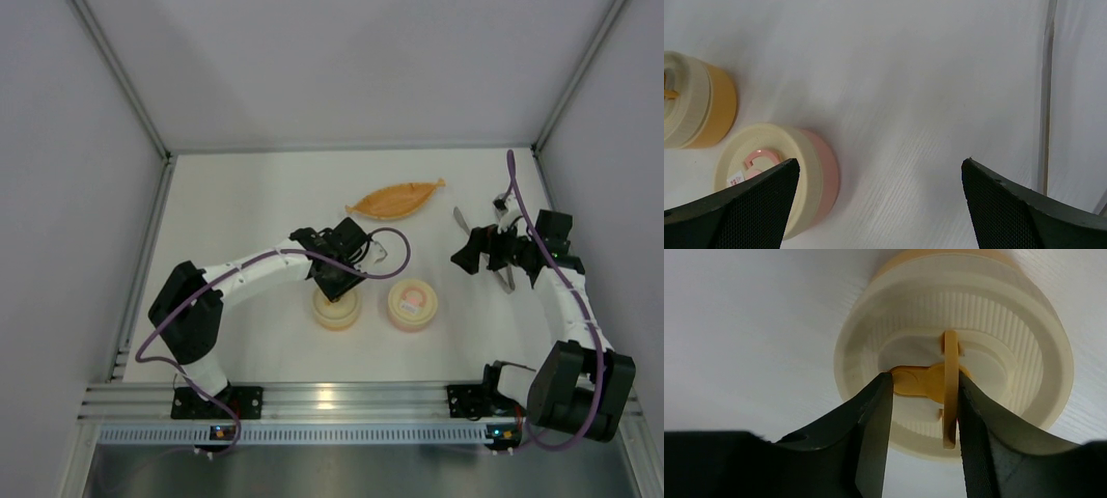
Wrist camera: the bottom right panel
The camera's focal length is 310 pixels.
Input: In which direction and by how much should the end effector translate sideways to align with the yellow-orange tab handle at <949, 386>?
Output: Right: 0.011 metres.
